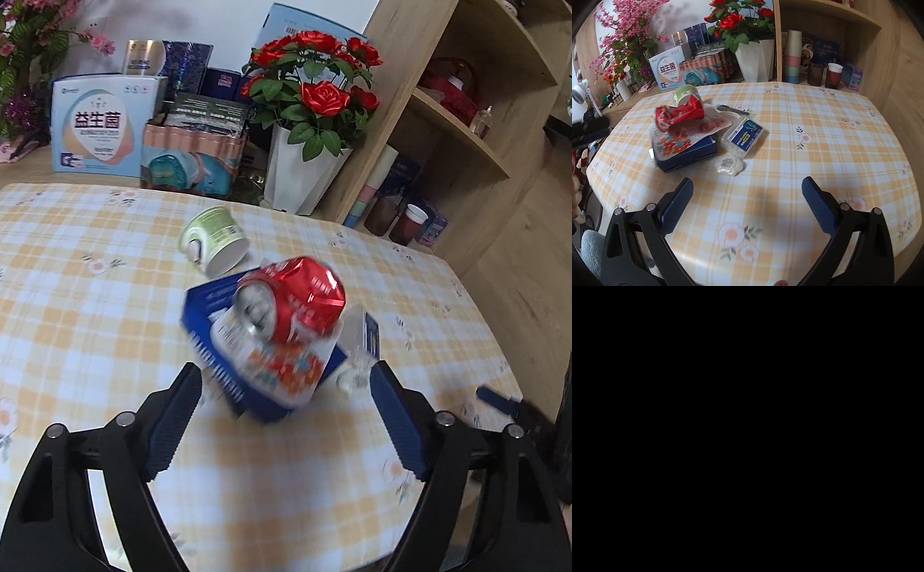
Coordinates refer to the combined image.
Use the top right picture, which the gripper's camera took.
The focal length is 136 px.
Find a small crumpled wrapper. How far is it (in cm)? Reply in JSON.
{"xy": [729, 165], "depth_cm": 22.7}
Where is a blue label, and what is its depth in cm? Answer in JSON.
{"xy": [745, 134], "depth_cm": 24.8}
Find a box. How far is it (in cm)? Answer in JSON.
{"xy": [687, 154], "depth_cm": 21.6}
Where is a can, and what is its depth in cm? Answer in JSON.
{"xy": [680, 115], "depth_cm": 21.3}
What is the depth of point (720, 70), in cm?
51.1
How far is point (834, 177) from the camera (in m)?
0.201
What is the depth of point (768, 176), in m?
0.221
